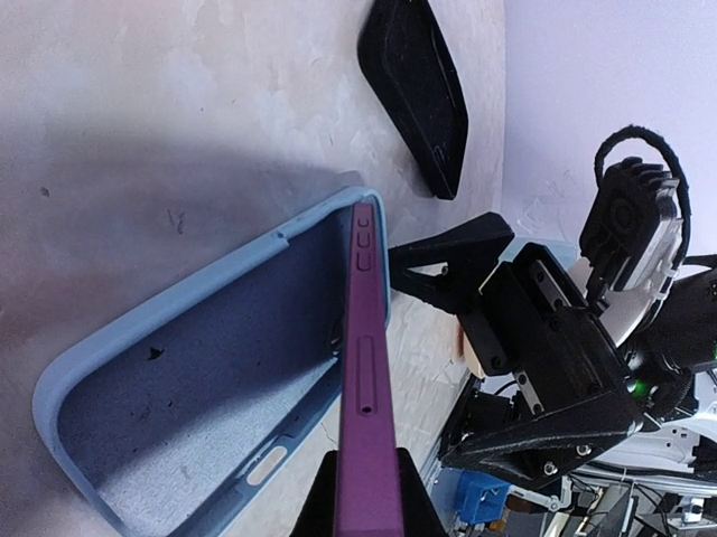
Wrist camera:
I need the actual distance from the light blue case at x=191, y=380 to pixel x=221, y=291, not the on-screen one. 26 millimetres
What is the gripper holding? A purple case
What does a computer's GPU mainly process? Graphics and parallel computations
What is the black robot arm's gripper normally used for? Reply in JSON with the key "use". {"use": "grasping and moving objects"}
What distance separates the light blue case at x=191, y=380 from the camera? 98 millimetres
Is it more than 100 millimetres from the camera to pixel x=397, y=496? Nope
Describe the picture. A wrist-camera view shows a purple case held upright over a shallow light blue case on a pale, worn surface, with a black case and a black robot arm nearby.
